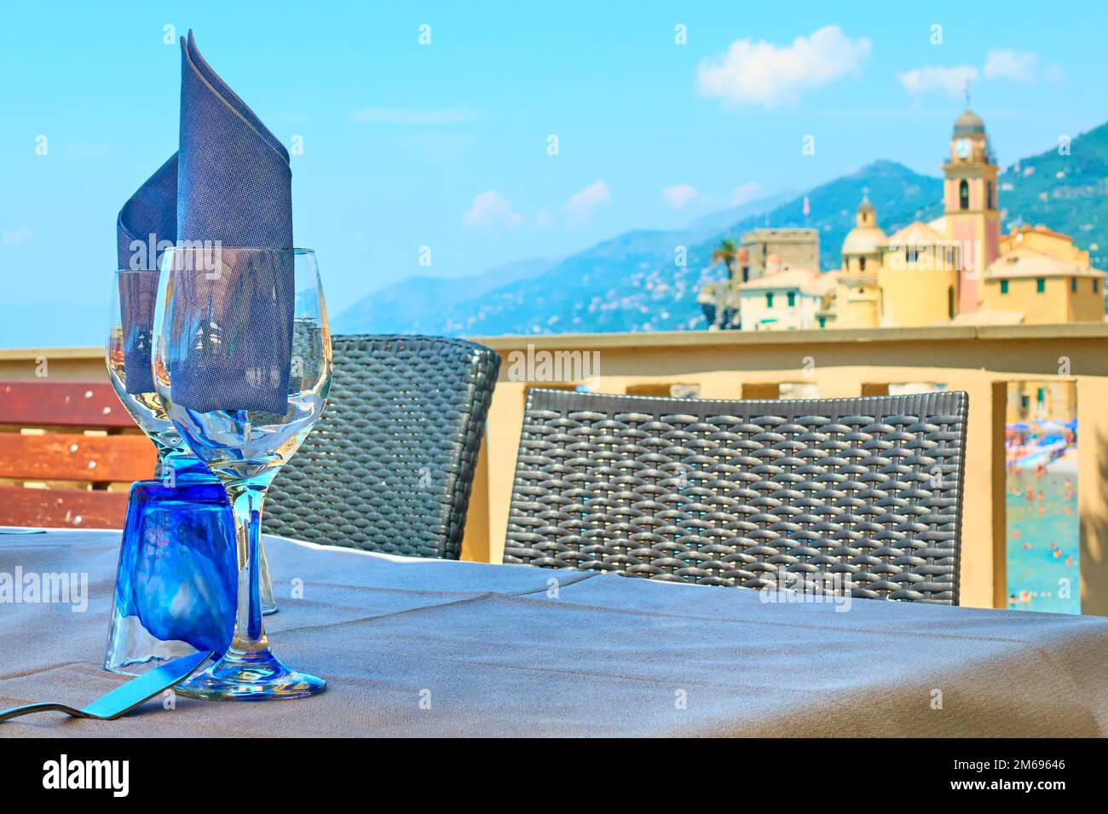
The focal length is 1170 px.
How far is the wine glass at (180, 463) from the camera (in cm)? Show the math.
Opposite edges: (132, 269), (263, 614)
Real span ~ 21.9 cm
Span in the image = sqrt((263 - 132)**2 + (614 - 269)**2) = 369 px
Depth = focal length * real span / span in the image = 1170 * 21.9 / 369 = 69.4 cm
